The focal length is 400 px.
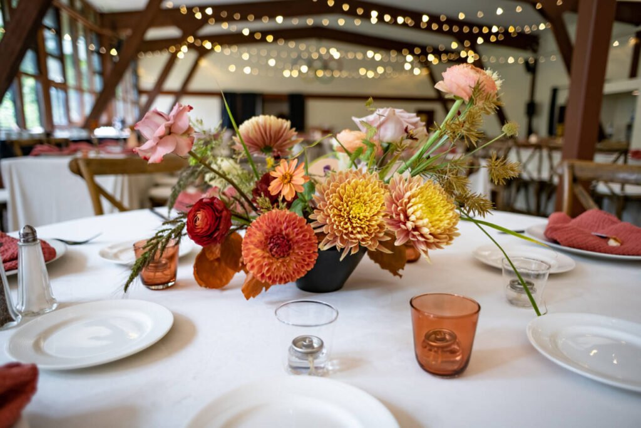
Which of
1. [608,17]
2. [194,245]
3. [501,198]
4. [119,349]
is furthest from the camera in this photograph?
[501,198]

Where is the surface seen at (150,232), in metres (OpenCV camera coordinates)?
(-0.51, 0.06, 1.21)

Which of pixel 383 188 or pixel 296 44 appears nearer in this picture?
pixel 383 188

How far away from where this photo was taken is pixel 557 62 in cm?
915

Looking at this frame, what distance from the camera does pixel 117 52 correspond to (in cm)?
908

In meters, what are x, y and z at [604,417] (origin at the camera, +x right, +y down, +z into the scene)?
(0.31, 0.22, 0.44)

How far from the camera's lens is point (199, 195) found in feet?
2.98

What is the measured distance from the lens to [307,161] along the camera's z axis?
69cm

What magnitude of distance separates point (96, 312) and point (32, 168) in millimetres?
3054

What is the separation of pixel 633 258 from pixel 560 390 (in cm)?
63

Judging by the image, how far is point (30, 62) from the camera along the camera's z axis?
19.4 feet

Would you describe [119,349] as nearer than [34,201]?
Yes

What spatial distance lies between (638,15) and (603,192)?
429 centimetres

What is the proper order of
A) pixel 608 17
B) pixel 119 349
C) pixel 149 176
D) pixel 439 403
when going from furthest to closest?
pixel 149 176 > pixel 608 17 > pixel 119 349 > pixel 439 403

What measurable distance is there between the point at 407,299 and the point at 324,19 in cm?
1042

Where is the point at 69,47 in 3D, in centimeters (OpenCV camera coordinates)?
(-447, -296, 720)

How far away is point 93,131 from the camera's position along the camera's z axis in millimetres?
5195

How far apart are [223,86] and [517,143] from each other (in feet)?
32.1

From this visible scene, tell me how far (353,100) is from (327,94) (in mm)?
915

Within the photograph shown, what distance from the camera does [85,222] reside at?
136 cm

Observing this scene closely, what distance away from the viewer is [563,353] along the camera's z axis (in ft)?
1.84

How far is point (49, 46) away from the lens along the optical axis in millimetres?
6480

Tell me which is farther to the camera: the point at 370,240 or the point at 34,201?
the point at 34,201
